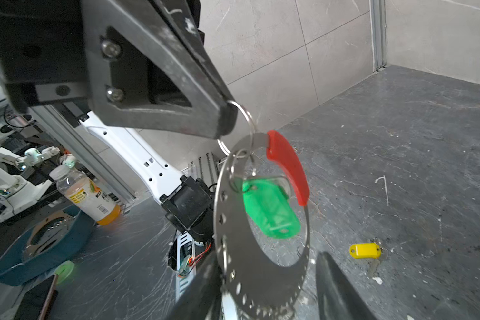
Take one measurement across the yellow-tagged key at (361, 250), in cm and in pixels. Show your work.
True span ≈ 4.9 cm
Edge pixels: (349, 250), (380, 250)
Span in pixels = 380 - 349 = 31 px
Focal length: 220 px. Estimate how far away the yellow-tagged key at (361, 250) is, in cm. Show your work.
Depth = focal length · true span / span in pixels = 220 · 4.9 / 31 = 34.8 cm
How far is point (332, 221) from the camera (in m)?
0.421
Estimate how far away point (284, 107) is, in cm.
80.8
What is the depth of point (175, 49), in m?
0.090
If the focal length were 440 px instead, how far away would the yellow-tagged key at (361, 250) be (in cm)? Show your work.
Depth = focal length · true span / span in pixels = 440 · 4.9 / 31 = 69.5 cm
